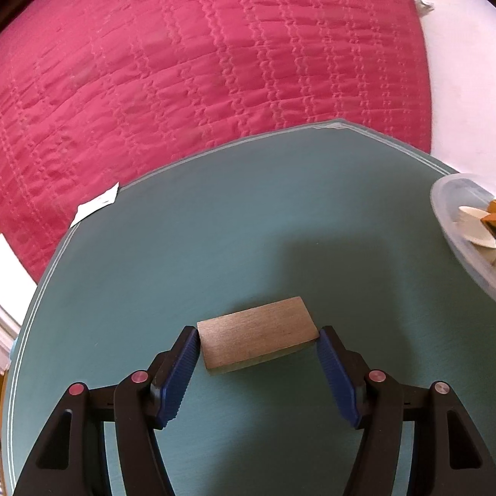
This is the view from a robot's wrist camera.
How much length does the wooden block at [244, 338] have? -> Around 6 cm, longest side.
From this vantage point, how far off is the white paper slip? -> Its depth is about 47 cm.
